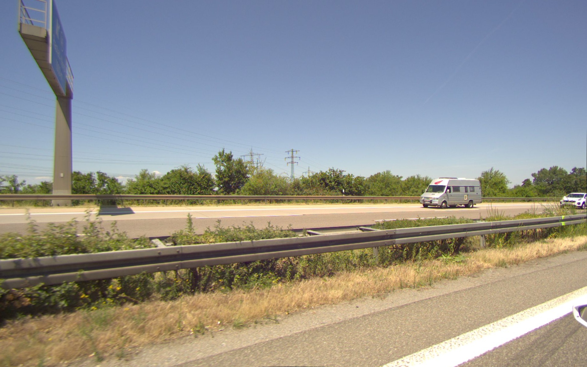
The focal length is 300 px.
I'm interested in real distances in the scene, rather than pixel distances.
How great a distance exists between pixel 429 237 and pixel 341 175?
87.4 ft

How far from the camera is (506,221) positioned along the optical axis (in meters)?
8.22

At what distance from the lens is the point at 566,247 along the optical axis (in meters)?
8.16

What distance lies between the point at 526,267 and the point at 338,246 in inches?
153

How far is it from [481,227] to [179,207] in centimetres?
1555

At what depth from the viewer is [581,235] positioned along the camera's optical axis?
32.4 ft

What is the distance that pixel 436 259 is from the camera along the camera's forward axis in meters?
6.07

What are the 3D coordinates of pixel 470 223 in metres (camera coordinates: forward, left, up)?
(7.22, -4.19, -0.87)

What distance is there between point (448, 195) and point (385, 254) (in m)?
23.3

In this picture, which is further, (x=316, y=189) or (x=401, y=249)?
(x=316, y=189)

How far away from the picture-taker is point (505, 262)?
627 centimetres

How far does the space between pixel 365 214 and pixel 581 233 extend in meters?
8.96

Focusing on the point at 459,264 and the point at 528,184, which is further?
the point at 528,184

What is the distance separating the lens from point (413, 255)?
630 cm

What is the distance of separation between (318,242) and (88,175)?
23183 mm

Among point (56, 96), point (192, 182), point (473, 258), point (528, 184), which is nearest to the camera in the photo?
point (473, 258)

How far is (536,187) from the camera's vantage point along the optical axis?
2159 inches

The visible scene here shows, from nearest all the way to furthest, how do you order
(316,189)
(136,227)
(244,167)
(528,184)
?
(136,227) < (244,167) < (316,189) < (528,184)

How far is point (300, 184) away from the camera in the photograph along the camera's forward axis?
2976 cm

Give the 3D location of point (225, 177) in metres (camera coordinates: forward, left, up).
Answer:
(26.32, 6.17, 0.67)

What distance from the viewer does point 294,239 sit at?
467cm

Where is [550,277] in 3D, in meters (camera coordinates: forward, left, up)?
(5.17, -4.38, -1.51)

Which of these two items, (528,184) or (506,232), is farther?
(528,184)
